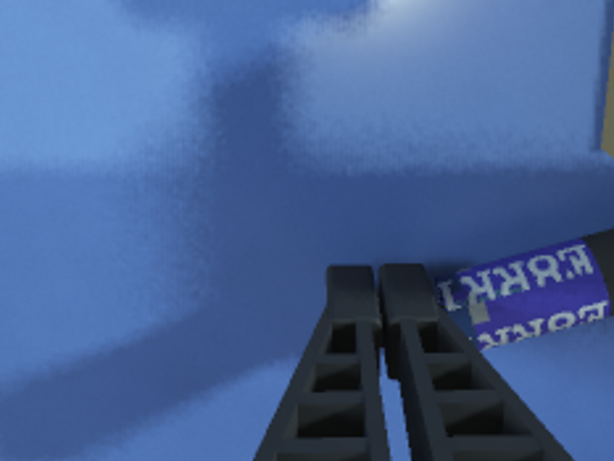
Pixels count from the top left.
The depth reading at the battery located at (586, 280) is 5 inches.
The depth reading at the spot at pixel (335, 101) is 5 inches.
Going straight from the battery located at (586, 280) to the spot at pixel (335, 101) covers 2 inches.
